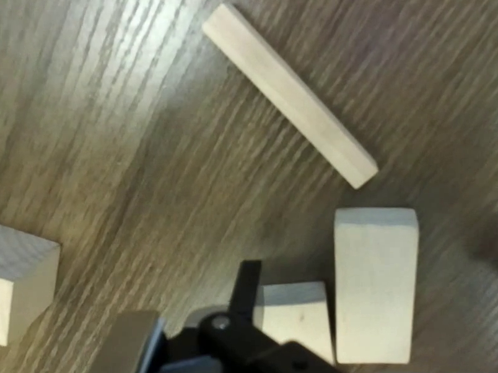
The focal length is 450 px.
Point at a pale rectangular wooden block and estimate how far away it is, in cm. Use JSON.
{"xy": [228, 30], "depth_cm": 13.2}
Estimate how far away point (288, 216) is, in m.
0.166
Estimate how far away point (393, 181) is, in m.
0.158
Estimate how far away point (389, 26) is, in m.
0.139
